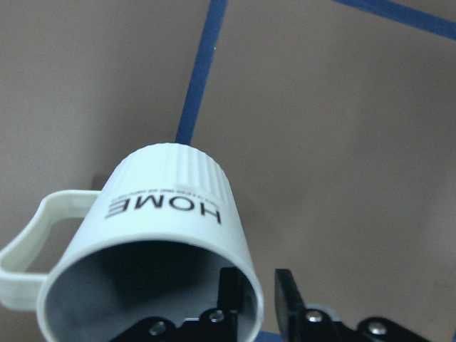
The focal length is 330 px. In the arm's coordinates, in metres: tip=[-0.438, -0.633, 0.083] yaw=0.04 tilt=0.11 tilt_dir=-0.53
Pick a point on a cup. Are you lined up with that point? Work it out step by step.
Cup: pixel (157, 235)
Going straight down, the gripper lands at: (255, 290)
Gap right in the image ≈ -0.040 m
Gap up in the image ≈ 0.043 m
Image right, in the arm's axes = (cos(yaw), sin(yaw)) = (cos(0.04), sin(0.04)) = (0.999, 0.040)
Image up, in the arm's axes = (-sin(yaw), cos(yaw)) = (-0.040, 0.999)
Move = gap right · image right + gap up · image up = -0.040 · (0.999, 0.040) + 0.043 · (-0.040, 0.999) = (-0.042, 0.041) m
Target = tip + move = (-0.438, -0.633) + (-0.042, 0.041) = (-0.480, -0.592) m
Length of the move = √((-0.042)² + 0.041²) = 0.059 m
Lined up (within 0.02 m)? 0.059 ≥ 0.02, so no
